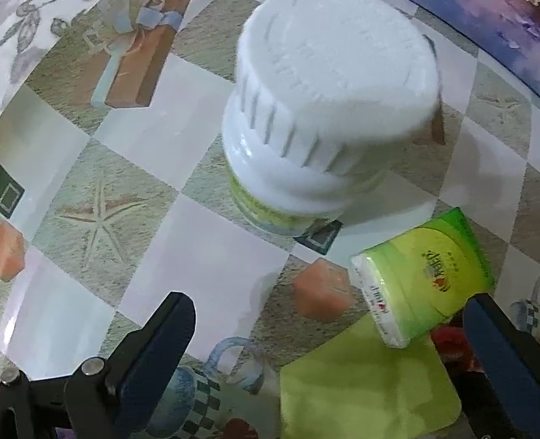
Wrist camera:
Measured point to point, the white-capped bottle located at column 329, row 112 and the green cloth located at column 361, row 405 are 141 millimeters apart.
Measured point to point, the tissue pack located at column 424, row 280 and the twist located at column 448, row 340 are 40 millimeters apart.
Measured point to point, the spot at column 393, row 106 and the spot at column 140, row 352 are 89 millimeters apart.
Measured point to point, the spot at column 215, row 286 and the spot at column 340, row 112 are 112 millimeters apart.
Measured point to point, the spot at column 86, row 338 and the spot at column 436, row 374 are 175 millimeters apart.
